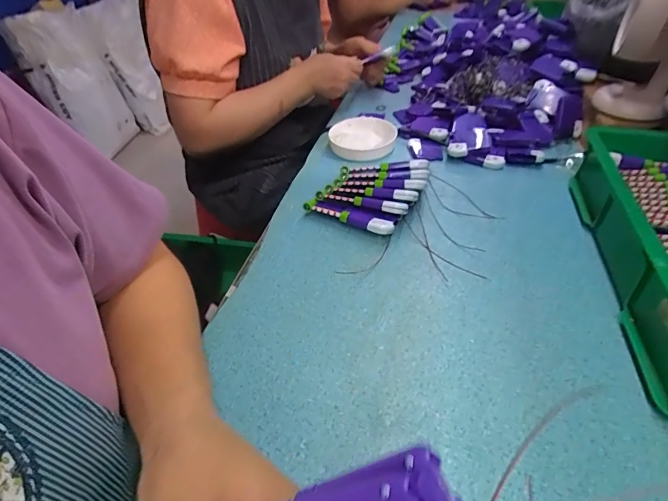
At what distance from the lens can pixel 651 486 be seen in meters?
0.289

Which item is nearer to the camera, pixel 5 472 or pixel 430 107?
pixel 5 472

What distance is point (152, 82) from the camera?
2449 millimetres

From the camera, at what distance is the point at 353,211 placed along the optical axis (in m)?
0.504

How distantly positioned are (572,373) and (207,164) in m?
0.760

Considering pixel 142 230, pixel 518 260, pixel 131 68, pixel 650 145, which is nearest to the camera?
pixel 142 230

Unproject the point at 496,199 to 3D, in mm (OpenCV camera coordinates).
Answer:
(221, -70, 558)

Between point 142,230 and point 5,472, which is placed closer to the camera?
point 5,472

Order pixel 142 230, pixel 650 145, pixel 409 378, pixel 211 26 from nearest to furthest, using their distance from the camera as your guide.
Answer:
pixel 142 230 → pixel 409 378 → pixel 650 145 → pixel 211 26

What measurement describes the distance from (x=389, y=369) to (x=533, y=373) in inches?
4.92

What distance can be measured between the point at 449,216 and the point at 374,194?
0.340ft

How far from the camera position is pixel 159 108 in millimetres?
2501

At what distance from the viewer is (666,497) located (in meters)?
0.284

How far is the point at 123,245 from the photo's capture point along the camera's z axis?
0.989 feet

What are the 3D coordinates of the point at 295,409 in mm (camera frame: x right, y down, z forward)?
(-32, 130, 335)

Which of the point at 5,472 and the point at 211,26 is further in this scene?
the point at 211,26

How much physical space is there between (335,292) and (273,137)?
531 mm

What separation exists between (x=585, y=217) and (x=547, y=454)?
337mm

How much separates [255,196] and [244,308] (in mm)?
462

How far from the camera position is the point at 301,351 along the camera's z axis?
0.374 metres

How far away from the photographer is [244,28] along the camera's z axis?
25.91 inches

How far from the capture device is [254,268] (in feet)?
1.515

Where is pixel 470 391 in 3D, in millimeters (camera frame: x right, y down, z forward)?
(115, 118, 343)
